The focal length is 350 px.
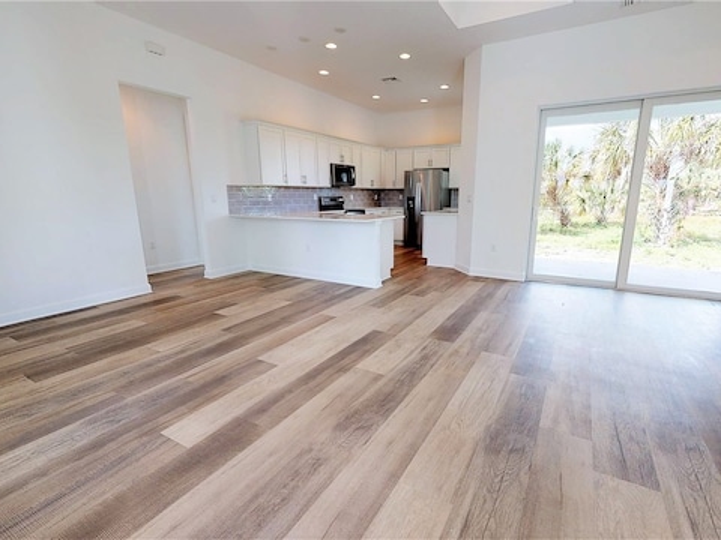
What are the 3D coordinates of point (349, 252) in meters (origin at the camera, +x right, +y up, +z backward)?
(-0.12, 0.23, -4.59)

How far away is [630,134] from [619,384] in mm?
3314

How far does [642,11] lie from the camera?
3.39 metres

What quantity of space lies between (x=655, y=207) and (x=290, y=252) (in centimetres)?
470

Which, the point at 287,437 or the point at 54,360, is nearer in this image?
the point at 287,437

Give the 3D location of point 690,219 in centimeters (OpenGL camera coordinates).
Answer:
(381, 58, -371)

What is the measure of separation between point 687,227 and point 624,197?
740 mm

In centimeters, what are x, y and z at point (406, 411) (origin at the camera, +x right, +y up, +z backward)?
(26, -79, -190)

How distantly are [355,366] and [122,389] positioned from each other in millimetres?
1436

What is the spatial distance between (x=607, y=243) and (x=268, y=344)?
13.9 ft

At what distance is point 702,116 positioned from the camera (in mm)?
3485

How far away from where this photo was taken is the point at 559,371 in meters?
2.24

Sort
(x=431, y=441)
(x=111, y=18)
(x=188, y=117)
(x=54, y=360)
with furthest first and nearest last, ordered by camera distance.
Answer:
(x=188, y=117)
(x=111, y=18)
(x=54, y=360)
(x=431, y=441)

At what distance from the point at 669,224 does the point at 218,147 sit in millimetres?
5830

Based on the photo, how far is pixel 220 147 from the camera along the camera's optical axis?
5.00 m

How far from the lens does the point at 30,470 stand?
1622 millimetres

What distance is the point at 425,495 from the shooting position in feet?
4.45

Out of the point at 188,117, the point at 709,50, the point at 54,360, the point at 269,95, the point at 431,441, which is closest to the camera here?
the point at 431,441

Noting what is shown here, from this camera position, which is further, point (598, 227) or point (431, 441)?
point (598, 227)

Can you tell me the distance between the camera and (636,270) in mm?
4036

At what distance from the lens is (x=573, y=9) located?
3.40 m

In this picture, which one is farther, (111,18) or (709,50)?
(111,18)

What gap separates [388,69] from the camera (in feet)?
16.9
